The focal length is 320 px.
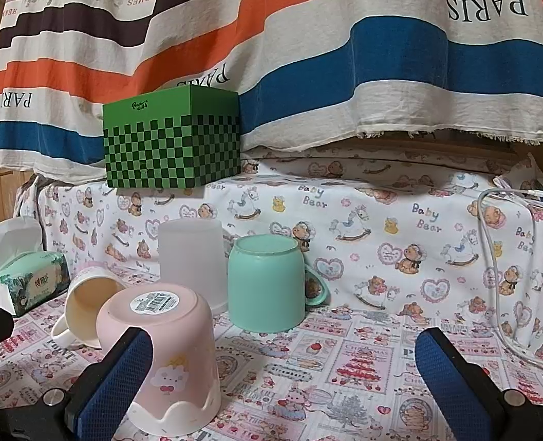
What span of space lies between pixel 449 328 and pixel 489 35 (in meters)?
0.359

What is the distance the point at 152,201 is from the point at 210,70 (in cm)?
23.5

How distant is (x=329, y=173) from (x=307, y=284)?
0.168m

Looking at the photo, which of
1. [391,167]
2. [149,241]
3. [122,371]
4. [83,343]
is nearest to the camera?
[122,371]

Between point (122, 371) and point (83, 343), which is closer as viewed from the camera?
point (122, 371)

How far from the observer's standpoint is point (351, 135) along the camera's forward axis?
33.7cm

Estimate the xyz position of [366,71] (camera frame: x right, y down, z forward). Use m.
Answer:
(0.084, -0.137, 0.256)

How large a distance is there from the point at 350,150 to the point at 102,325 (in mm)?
393

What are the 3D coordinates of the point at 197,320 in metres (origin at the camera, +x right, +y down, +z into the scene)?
(-0.047, 0.063, 0.188)

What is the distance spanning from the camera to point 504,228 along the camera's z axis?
0.283 meters

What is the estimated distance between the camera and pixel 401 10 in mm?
225

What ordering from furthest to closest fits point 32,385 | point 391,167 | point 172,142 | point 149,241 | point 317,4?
point 149,241 → point 391,167 → point 172,142 → point 317,4 → point 32,385

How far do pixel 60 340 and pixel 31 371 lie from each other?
5.0 centimetres

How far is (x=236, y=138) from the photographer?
48.0cm

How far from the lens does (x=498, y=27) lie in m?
0.246

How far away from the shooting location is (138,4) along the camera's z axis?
49.1 centimetres

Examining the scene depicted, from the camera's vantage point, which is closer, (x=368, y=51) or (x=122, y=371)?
(x=122, y=371)

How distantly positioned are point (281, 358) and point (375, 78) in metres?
0.272

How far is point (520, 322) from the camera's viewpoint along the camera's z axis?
27.6 cm

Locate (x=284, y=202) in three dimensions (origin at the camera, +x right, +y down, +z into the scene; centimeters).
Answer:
(1.5, -2.1, 37.1)

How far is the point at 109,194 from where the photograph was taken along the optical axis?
1.573 feet

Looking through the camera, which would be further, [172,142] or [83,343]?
[172,142]

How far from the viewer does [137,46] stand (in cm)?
49.8
